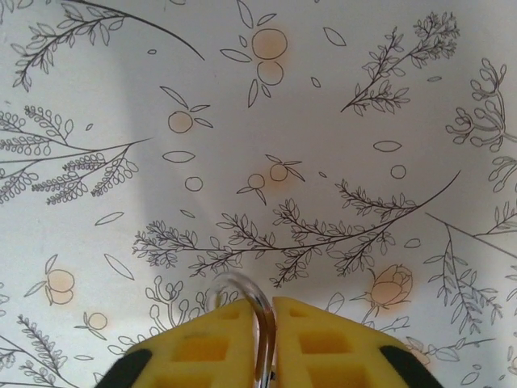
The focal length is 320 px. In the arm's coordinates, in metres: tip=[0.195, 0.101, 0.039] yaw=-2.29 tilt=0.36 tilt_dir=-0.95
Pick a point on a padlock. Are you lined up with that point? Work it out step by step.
Padlock: pixel (236, 281)
Spot straight below the gripper: (257, 278)
Error right in the image ≈ -0.009 m
Error up in the image ≈ -0.001 m
Image right, in the arm's axes = (cos(yaw), sin(yaw)) = (cos(-2.29), sin(-2.29)) = (-0.659, -0.752)
Image up, in the arm's axes = (-sin(yaw), cos(yaw)) = (0.752, -0.659)
Move = error right * image right + error up * image up = -0.009 * (-0.659, -0.752) + (-0.001) * (0.752, -0.659) = (0.005, 0.007) m
Target = tip + move = (0.195, 0.101) + (0.005, 0.007) = (0.200, 0.108) m
Distance to move = sqrt(0.005^2 + 0.007^2) = 0.009 m
Lined up (within 0.02 m)? 0.009 < 0.02, so yes
